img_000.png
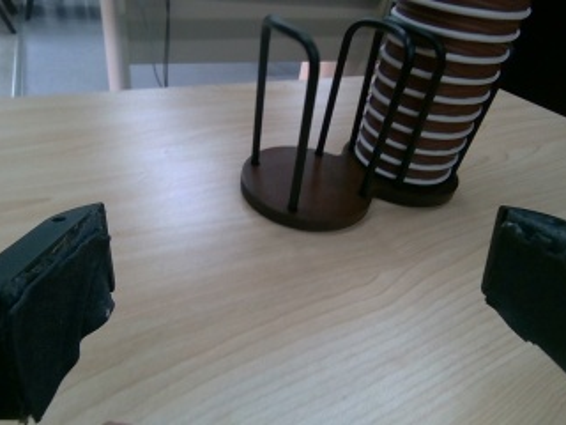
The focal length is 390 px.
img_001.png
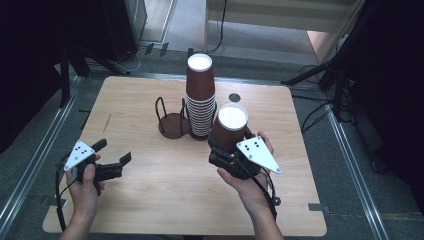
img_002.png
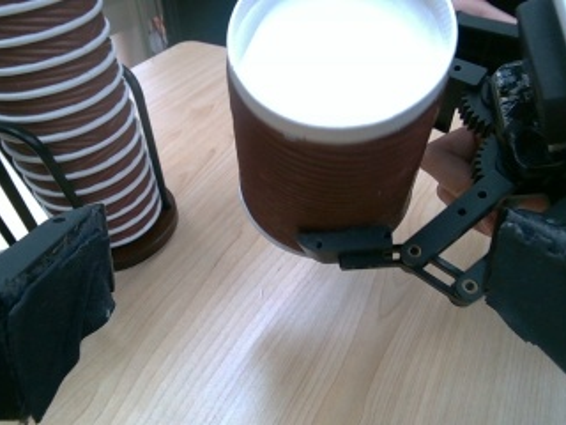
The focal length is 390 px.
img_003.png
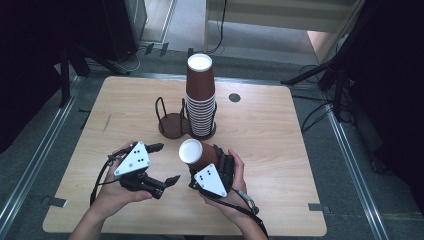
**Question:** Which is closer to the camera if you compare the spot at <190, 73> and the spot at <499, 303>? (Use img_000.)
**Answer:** the spot at <499, 303>

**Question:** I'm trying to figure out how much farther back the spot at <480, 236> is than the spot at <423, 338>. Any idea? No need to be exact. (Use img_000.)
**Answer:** 4 inches

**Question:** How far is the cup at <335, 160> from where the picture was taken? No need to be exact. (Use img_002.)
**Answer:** 5 inches

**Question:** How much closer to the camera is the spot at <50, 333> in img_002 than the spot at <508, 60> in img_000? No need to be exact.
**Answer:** 9 inches

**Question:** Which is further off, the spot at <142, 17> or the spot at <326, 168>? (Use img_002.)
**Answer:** the spot at <142, 17>

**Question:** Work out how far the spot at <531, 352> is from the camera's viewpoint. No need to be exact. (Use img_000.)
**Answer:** 9 inches

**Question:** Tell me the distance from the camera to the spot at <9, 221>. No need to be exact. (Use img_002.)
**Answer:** 13 inches

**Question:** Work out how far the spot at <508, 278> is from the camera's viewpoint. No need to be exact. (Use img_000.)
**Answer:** 3 inches

